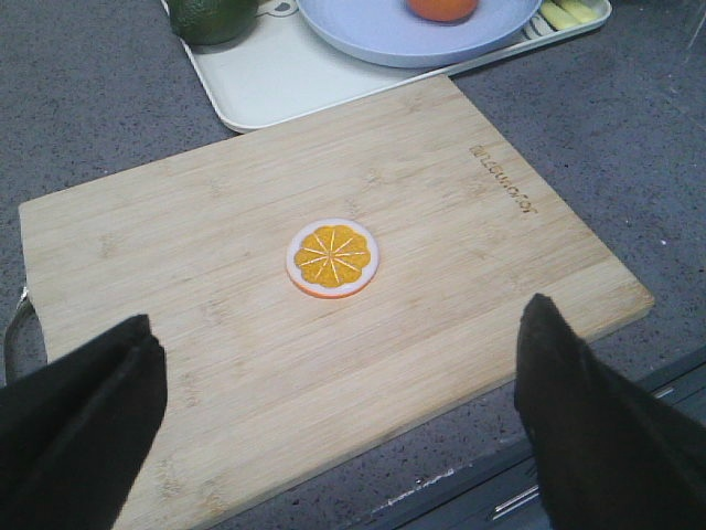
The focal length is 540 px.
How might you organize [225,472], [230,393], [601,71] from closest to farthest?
[225,472] < [230,393] < [601,71]

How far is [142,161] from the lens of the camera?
0.41 m

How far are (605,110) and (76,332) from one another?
1.324 ft

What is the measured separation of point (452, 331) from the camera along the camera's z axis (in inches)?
11.99

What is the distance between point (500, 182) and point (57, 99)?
365mm

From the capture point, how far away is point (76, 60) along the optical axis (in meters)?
0.49

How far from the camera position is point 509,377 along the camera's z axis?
29.1 centimetres

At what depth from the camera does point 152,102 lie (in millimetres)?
451

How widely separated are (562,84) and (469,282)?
0.740 feet

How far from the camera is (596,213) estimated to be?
1.205 ft

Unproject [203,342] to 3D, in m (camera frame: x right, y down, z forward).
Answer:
(-0.084, 0.057, 0.302)

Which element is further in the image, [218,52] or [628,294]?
[218,52]

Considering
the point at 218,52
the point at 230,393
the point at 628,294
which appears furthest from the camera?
the point at 218,52

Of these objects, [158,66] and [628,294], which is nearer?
[628,294]

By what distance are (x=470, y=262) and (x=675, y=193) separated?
16.2 cm

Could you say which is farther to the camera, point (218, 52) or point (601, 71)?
point (218, 52)

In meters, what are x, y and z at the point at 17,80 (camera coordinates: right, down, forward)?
(-0.292, -0.139, 0.473)

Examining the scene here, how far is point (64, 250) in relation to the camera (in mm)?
341

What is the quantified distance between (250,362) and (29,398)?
23.0cm

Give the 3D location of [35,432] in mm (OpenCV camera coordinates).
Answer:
(-39, 24, 67)

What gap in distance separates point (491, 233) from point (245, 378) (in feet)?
0.57

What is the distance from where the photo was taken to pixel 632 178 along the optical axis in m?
0.39

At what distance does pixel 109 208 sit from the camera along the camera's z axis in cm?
36.1
